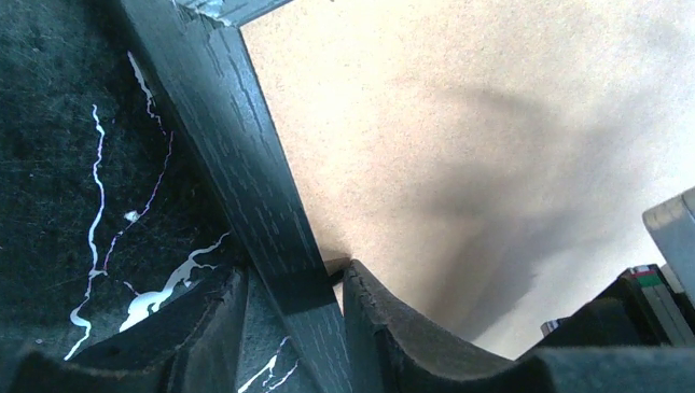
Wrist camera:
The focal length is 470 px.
What's the straight distance from pixel <19, 382> over to the matte brown backing board at <499, 97>? I need it in cm.
15.1
Estimate how far from the lens the matte brown backing board at <499, 97> is. I need it in cm.
15.6
I'd like to know which is nearer the camera: pixel <439, 249> or pixel <662, 330>.
pixel <662, 330>
Does pixel <636, 205> appear deeper in the image than pixel <527, 99>? (Y/N)
Y
Pixel <19, 382> further away than pixel <256, 246>? (Y/N)
N
6 centimetres — is pixel <296, 107> closer than that to the camera? (Y/N)
N
Tell me the distance between pixel <636, 205> and pixel <296, 107>. I need it in cm.
21.8
